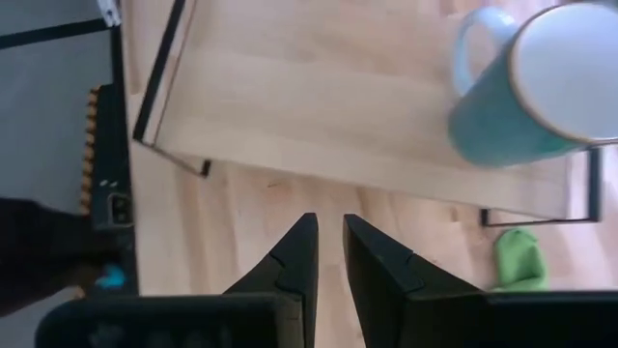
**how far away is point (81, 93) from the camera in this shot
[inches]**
Approximately 54.6 inches.

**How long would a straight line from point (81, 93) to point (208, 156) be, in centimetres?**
Around 145.1 centimetres.

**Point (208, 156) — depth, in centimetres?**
About 31.1 centimetres from the camera.

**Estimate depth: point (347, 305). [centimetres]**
Its depth is about 41.5 centimetres.

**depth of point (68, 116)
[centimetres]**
Maybe 136.6 centimetres.

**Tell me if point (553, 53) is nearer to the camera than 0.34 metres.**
yes

